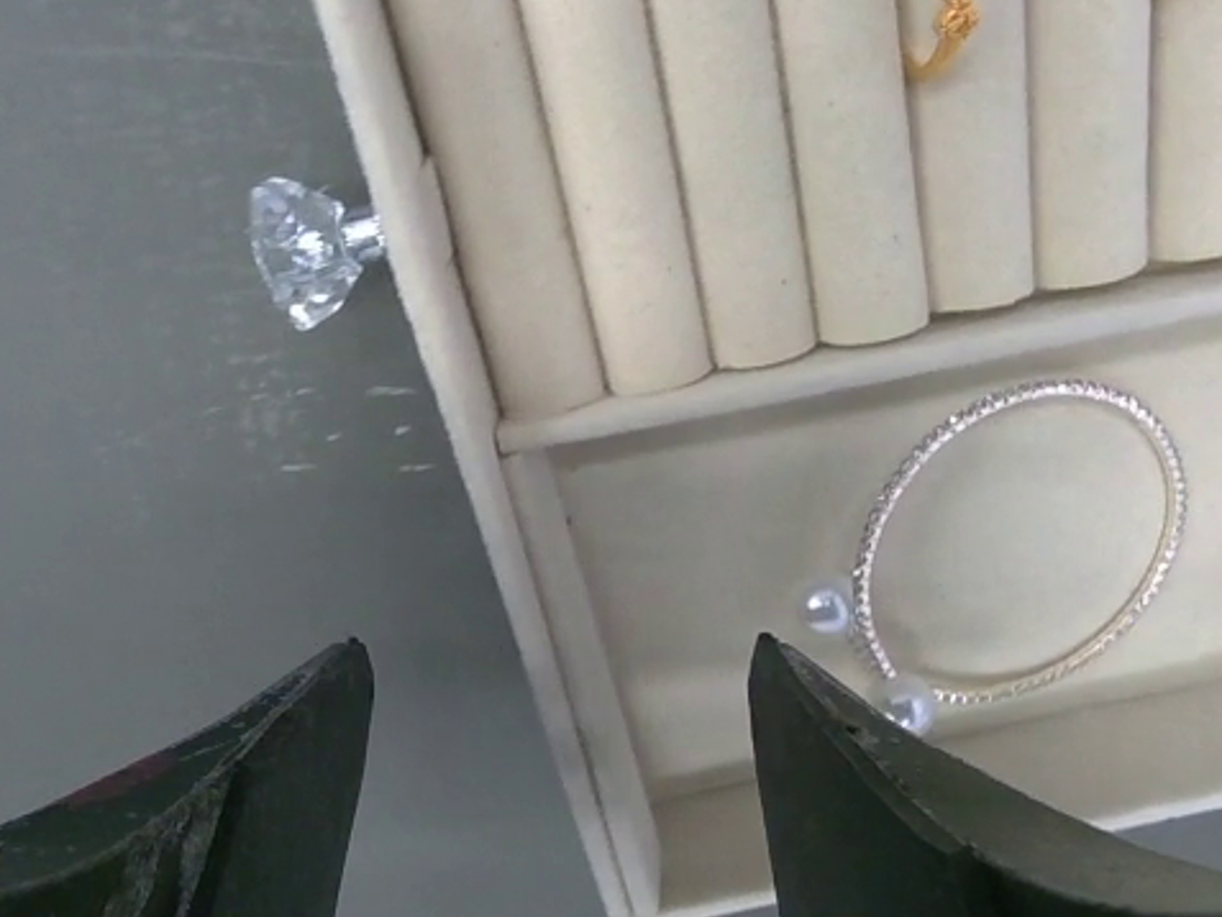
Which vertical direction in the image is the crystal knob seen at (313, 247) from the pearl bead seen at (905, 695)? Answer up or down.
up
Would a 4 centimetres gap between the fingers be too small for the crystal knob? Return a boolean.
false
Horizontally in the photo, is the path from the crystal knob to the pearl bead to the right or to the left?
right
